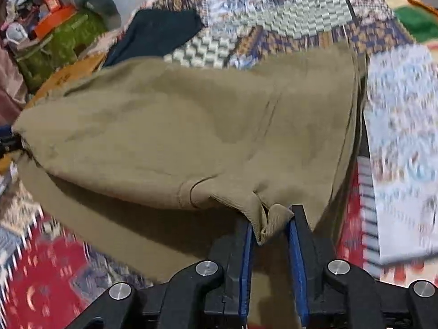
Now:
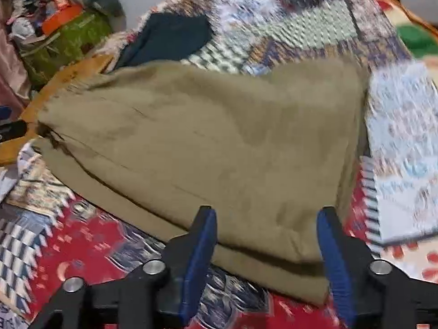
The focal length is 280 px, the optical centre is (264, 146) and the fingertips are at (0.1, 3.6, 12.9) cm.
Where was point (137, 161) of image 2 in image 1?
[108, 171]
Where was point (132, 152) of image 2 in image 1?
[104, 160]
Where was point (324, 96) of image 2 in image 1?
[315, 87]
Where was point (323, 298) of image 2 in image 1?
out of view
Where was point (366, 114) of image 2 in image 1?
[364, 107]
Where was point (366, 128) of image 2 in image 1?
[364, 124]
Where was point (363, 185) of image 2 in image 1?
[360, 192]
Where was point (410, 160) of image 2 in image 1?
[414, 161]
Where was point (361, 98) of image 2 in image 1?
[357, 89]
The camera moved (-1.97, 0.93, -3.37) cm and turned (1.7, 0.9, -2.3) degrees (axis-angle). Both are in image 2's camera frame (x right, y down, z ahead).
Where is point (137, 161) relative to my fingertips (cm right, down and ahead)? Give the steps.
In image 1: (108, 171)
Lens distortion: too large to triangulate
Depth by eye ≈ 22.0 cm
Right of the camera ≈ -10.8 cm
Down from the camera ≈ 1.3 cm
From the fingertips = (right, down, depth) - fingertips = (-10.8, 1.3, 22.0) - (0.1, 3.6, 12.9) = (-10.9, -2.3, 9.1) cm
Is that point where the fingertips would close? no
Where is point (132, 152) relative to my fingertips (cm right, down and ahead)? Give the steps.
In image 1: (104, 160)
Lens distortion: too large to triangulate
Depth by eye ≈ 22.6 cm
Right of the camera ≈ -11.6 cm
Down from the camera ≈ 0.5 cm
From the fingertips = (right, down, depth) - fingertips = (-11.6, 0.5, 22.6) - (0.1, 3.6, 12.9) = (-11.7, -3.1, 9.7) cm
Is that point where the fingertips would close? no
